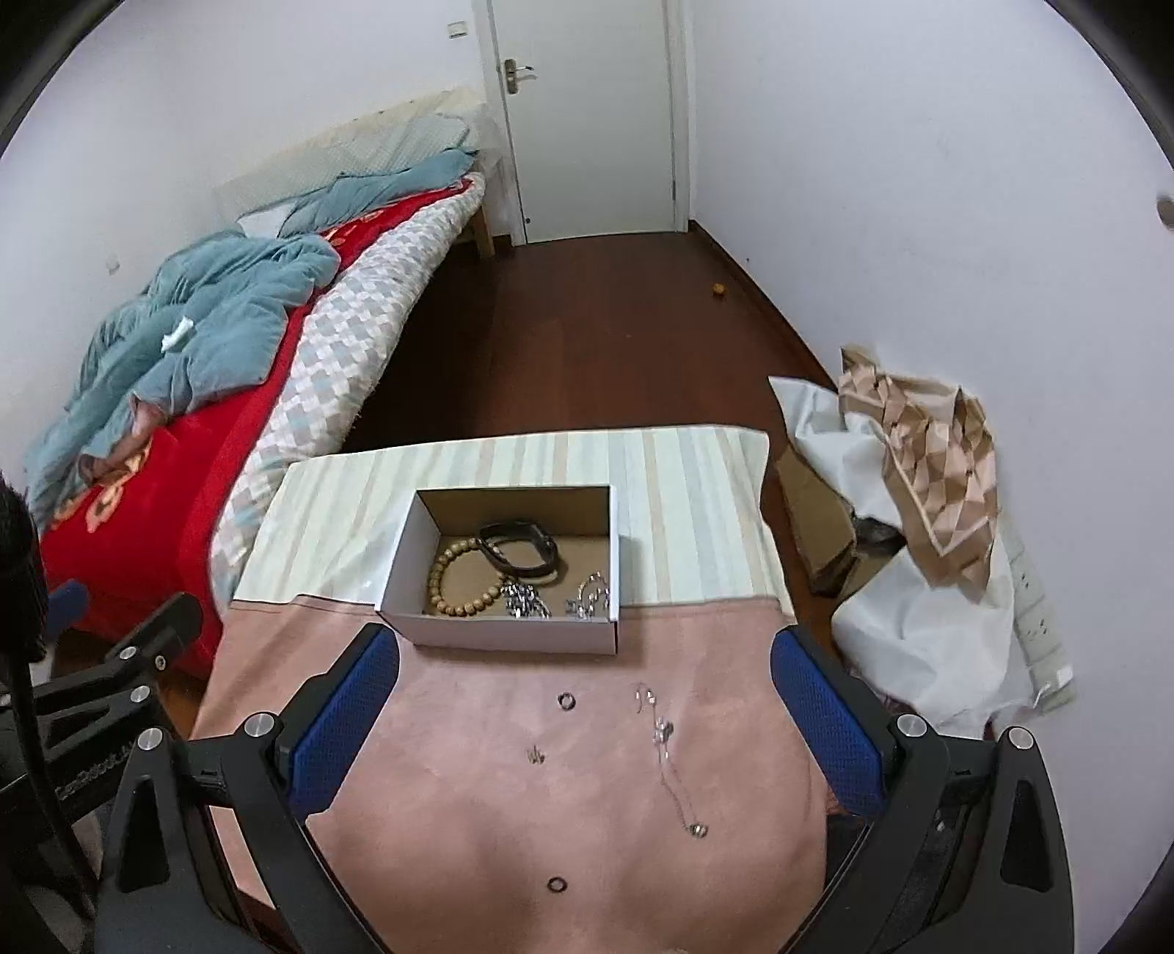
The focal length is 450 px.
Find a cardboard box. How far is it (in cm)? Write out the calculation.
Location: (577, 514)
Edges: (497, 650), (503, 488)
Span in the image = sqrt((503 - 497)^2 + (650 - 488)^2) = 162 px
True span: about 13.5 cm
Distance = focal length * true span / span in the image = 450 * 13.5 / 162 = 37.5 cm
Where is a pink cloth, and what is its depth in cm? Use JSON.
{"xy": [446, 836], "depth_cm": 25.9}
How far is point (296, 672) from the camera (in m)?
0.344
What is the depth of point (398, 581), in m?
0.343
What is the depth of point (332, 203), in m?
1.433
